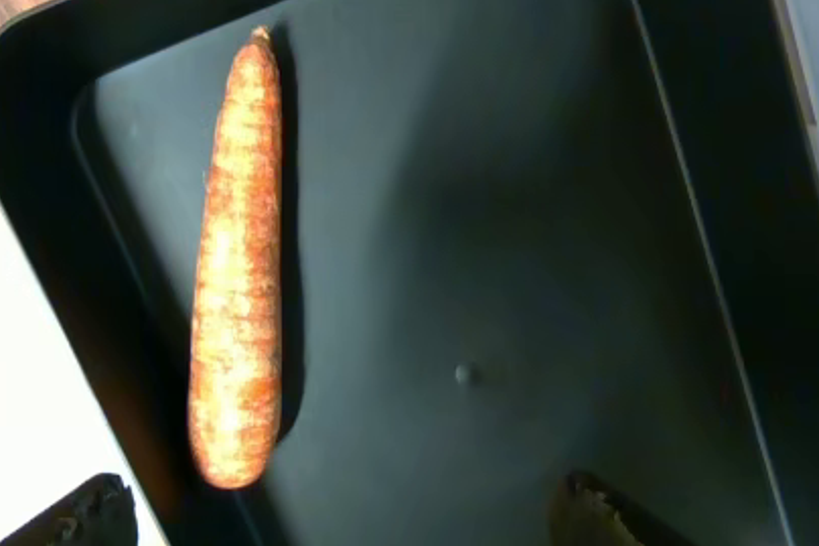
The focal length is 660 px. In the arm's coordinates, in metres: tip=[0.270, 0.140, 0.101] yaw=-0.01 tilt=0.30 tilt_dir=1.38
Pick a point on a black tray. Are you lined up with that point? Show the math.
Black tray: at (495, 240)
Where the gripper would land: (311, 323)
Gap right in the image ≈ 0.057 m
Gap up in the image ≈ 0.027 m
Image right, in the arm's axes = (cos(yaw), sin(yaw)) = (cos(-0.01), sin(-0.01)) = (1.000, -0.010)
Image up, in the arm's axes = (-sin(yaw), cos(yaw)) = (0.010, 1.000)
Move = gap right · image right + gap up · image up = 0.057 · (1.000, -0.010) + 0.027 · (0.010, 1.000) = (0.057, 0.026) m
Goal = tip + move = (0.270, 0.140) + (0.057, 0.026) = (0.327, 0.166) m
Length of the move = √(0.057² + 0.026²) = 0.063 m
Lined up (within 0.02 m)? 0.063 ≥ 0.02, so no
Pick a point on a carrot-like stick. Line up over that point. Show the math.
Carrot-like stick: at (234, 406)
Where the gripper would land: (311, 323)
Gap right in the image ≈ -0.022 m
Gap up in the image ≈ -0.018 m
Image right, in the arm's axes = (cos(yaw), sin(yaw)) = (cos(-0.01), sin(-0.01)) = (1.000, -0.010)
Image up, in the arm's axes = (-sin(yaw), cos(yaw)) = (0.010, 1.000)
Move = gap right · image right + gap up · image up = -0.022 · (1.000, -0.010) + (-0.018) · (0.010, 1.000) = (-0.022, -0.018) m
Goal = tip + move = (0.270, 0.140) + (-0.022, -0.018) = (0.248, 0.122) m
Length of the move = √((-0.022)² + (-0.018)²) = 0.028 m
Already lined up (within 0.02 m)? 0.028 ≥ 0.02, so no
